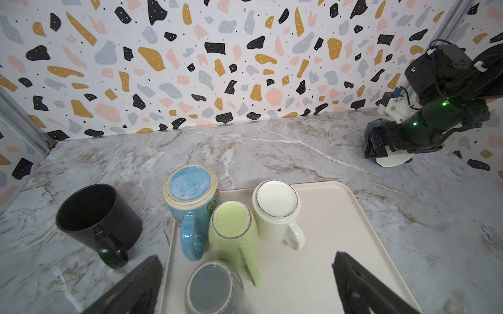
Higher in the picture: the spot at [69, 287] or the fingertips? The fingertips are higher in the picture.
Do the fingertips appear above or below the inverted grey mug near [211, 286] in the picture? The fingertips appear above the inverted grey mug near [211, 286] in the picture.
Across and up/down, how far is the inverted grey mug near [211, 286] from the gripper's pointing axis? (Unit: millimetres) The gripper should go 42 mm to the left and 116 mm down.
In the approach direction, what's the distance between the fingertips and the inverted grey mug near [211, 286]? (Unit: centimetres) Something like 6 cm.
